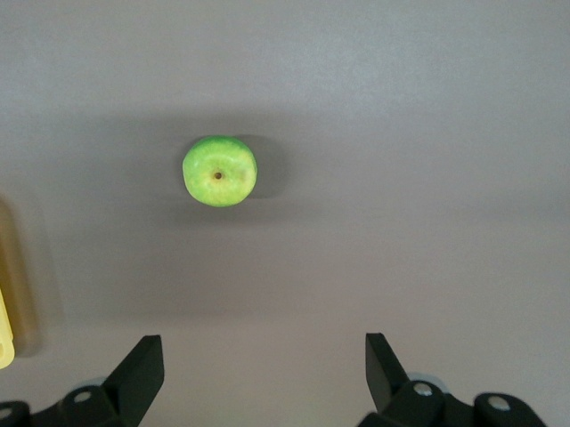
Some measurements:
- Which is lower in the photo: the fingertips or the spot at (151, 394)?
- The spot at (151, 394)
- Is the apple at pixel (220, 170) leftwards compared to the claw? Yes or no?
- Yes
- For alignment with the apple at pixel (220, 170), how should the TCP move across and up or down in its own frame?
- Left 0.057m, up 0.083m
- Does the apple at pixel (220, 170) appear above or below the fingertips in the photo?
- Above
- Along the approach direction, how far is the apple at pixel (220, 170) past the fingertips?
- 0.210m
